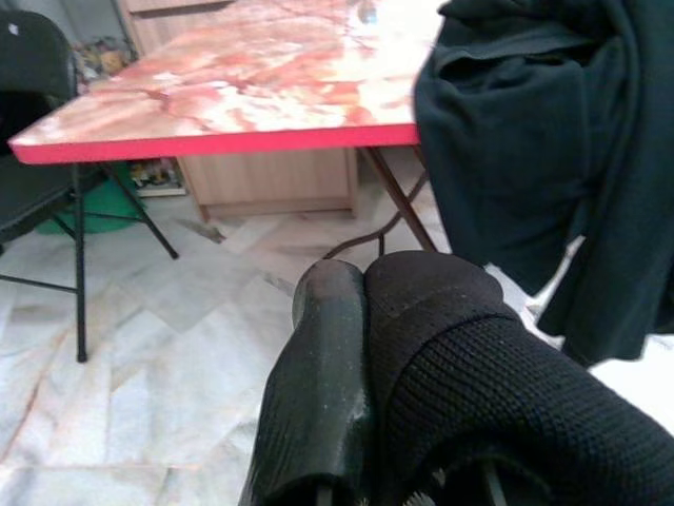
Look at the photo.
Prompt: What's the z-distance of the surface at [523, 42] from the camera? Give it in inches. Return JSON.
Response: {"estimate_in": 13.9}

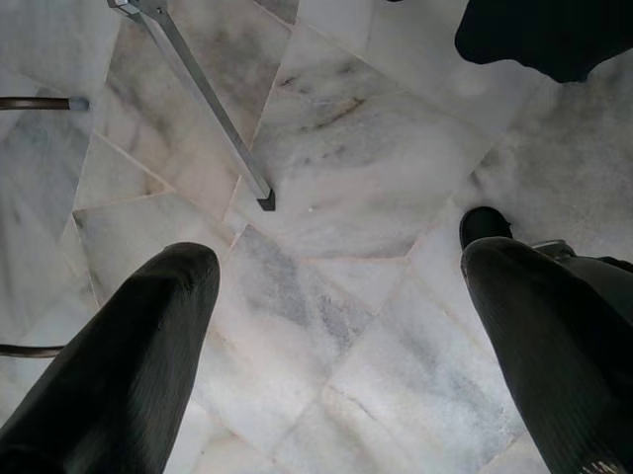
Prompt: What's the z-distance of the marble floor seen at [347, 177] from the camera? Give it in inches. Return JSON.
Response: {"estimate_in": 24.5}

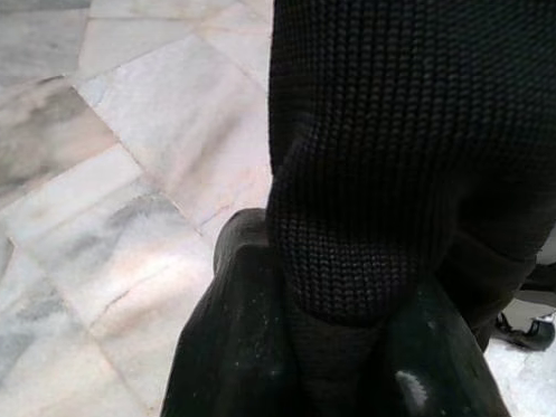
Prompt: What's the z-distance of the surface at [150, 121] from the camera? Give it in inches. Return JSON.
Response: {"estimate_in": 39.5}

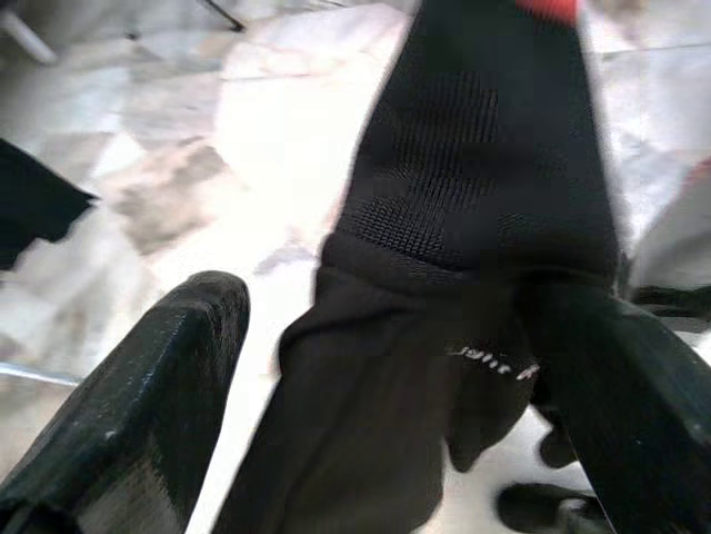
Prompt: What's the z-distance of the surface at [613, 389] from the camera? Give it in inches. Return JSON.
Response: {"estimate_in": 2.7}

